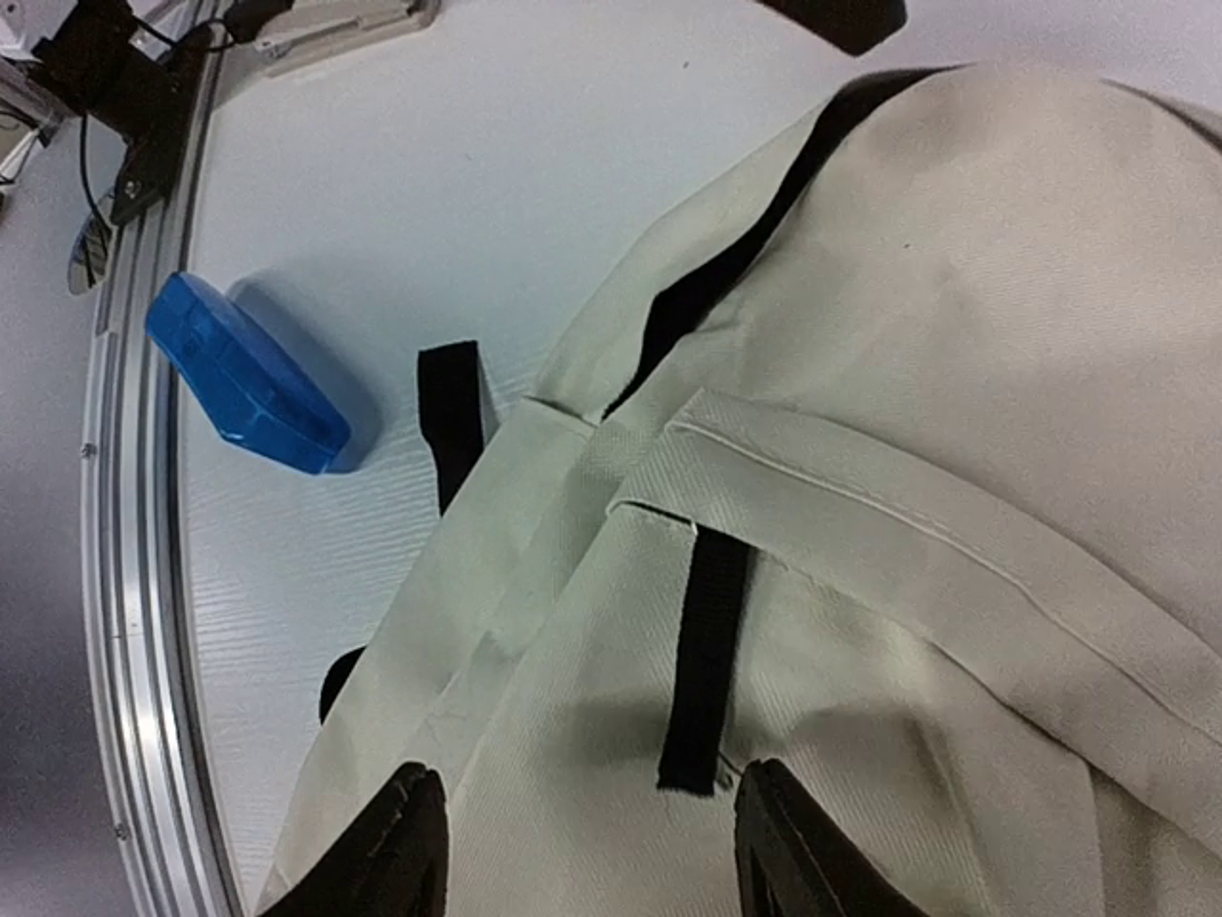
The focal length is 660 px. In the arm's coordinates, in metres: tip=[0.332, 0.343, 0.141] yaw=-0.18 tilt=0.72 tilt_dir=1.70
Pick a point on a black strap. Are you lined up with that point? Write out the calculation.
Black strap: at (705, 660)
Going straight down, the gripper lands at: (658, 737)
Gap right in the picture ~ 0.010 m
Gap up in the picture ~ 0.017 m
Picture right, in the arm's axes = (cos(yaw), sin(yaw)) = (cos(-0.18), sin(-0.18)) = (0.984, -0.179)
Picture up, in the arm's axes = (-sin(yaw), cos(yaw)) = (0.179, 0.984)
Move = gap right * picture right + gap up * picture up = 0.010 * (0.984, -0.179) + 0.017 * (0.179, 0.984) = (0.013, 0.015) m
Goal = tip + move = (0.332, 0.343) + (0.013, 0.015) = (0.345, 0.358) m
Distance to move = sqrt(0.013**2 + 0.015**2) = 0.01985 m
Lined up (within 0.02 m)? 0.01985 < 0.02, so yes
